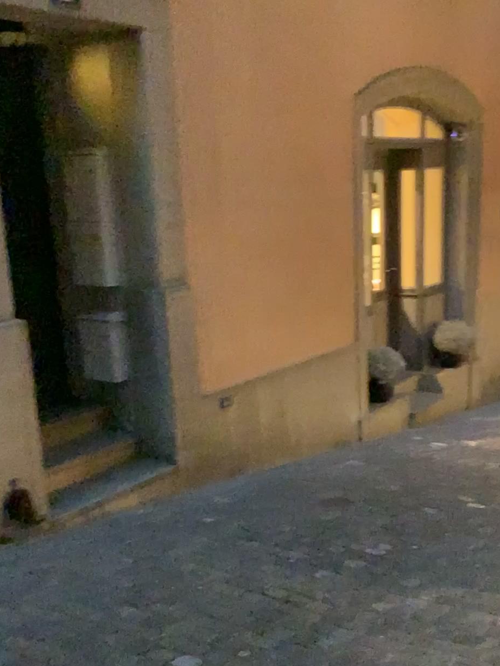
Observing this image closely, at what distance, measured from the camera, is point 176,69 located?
4911 millimetres

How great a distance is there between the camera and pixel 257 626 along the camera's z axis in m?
3.24

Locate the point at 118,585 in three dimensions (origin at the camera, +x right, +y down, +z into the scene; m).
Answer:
(-0.55, 1.06, 3.60)

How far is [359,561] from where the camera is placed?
3.98 meters

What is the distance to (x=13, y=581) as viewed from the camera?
11.8 ft

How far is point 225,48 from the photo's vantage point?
506 cm

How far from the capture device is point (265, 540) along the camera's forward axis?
13.8 ft

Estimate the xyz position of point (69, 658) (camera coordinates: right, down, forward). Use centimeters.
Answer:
(-62, 112, 294)

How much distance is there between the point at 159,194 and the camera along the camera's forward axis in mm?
5006

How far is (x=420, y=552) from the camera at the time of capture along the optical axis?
162 inches

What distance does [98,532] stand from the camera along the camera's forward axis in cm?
425
